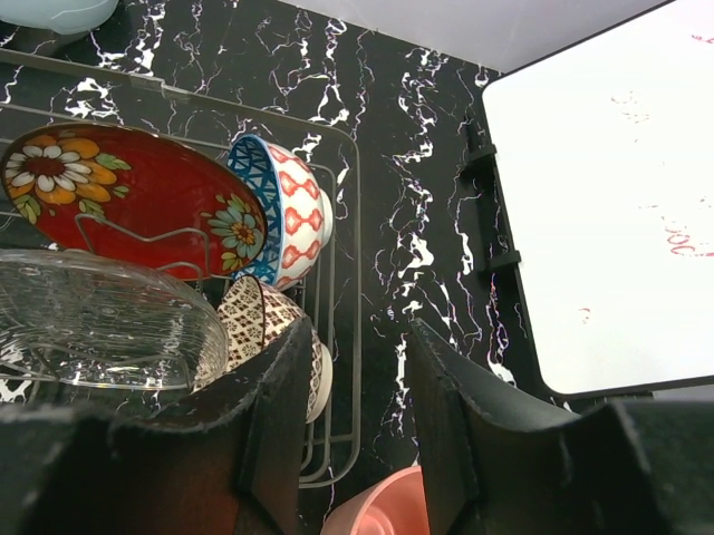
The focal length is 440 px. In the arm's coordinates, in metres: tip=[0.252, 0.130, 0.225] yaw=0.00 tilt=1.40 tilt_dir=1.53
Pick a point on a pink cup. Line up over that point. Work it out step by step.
Pink cup: at (391, 507)
Where the gripper would land: (290, 437)
Offset right in the picture ≈ 0.049 m
Offset up in the picture ≈ -0.050 m
Picture right, in the arm's axes = (cos(yaw), sin(yaw)) = (cos(0.00), sin(0.00)) = (1.000, 0.000)
Picture up, in the arm's axes = (-sin(yaw), cos(yaw)) = (0.000, 1.000)
Move = offset right × picture right + offset up × picture up = 0.049 × (1.000, 0.000) + (-0.050) × (0.000, 1.000) = (0.049, -0.050) m
Target = tip + move = (0.252, 0.130) + (0.049, -0.050) = (0.301, 0.080) m
Length of the move = √(0.049² + (-0.050)²) = 0.070 m
Lined up before moving (within 0.02 m)? 0.070 ≥ 0.02, so no
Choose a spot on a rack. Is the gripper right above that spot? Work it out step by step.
Rack: at (324, 440)
Where the gripper would land: (290, 437)
Offset right in the picture ≈ 0.026 m
Offset up in the picture ≈ -0.002 m
Picture right, in the arm's axes = (cos(yaw), sin(yaw)) = (cos(0.00), sin(0.00)) = (1.000, 0.000)
Picture up, in the arm's axes = (-sin(yaw), cos(yaw)) = (0.000, 1.000)
Move = offset right × picture right + offset up × picture up = 0.026 × (1.000, 0.000) + (-0.002) × (0.000, 1.000) = (0.026, -0.002) m
Target = tip + move = (0.252, 0.130) + (0.026, -0.002) = (0.278, 0.128) m
Length of the move = √(0.026² + (-0.002)²) = 0.026 m
Lined up (within 0.02 m)? 0.026 ≥ 0.02, so no
